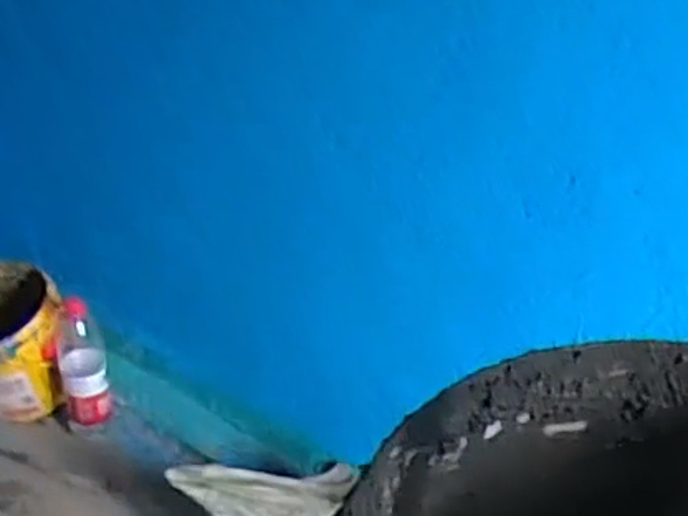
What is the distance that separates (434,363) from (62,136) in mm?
752

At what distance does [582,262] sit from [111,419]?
1.026 m

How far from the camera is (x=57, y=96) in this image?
5.209 feet

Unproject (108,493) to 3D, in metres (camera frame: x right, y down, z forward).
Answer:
(-0.415, 0.415, 1.692)

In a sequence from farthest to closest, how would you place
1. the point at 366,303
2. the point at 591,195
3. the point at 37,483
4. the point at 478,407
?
the point at 37,483
the point at 366,303
the point at 591,195
the point at 478,407

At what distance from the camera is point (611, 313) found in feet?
4.547

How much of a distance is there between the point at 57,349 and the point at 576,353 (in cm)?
142.6

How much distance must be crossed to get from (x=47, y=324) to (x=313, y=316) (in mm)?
493

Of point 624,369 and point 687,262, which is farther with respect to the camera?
point 687,262

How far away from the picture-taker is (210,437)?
71.54 inches

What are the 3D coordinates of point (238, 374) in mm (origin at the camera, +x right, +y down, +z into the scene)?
(-190, 211, 1737)

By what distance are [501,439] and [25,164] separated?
5.004 feet

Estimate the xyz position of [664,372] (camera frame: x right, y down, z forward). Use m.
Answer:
(0.153, 0.055, 0.457)

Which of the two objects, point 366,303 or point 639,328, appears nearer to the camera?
point 639,328

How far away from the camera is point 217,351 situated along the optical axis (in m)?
1.754

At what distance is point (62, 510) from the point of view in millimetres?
1681

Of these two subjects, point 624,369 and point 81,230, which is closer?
point 624,369

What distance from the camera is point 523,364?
1.444 feet

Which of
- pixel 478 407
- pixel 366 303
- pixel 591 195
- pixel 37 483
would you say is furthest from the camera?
pixel 37 483

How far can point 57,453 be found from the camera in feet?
5.831

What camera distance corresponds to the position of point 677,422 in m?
0.475

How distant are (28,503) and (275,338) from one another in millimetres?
534

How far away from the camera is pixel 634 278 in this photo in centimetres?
130.5
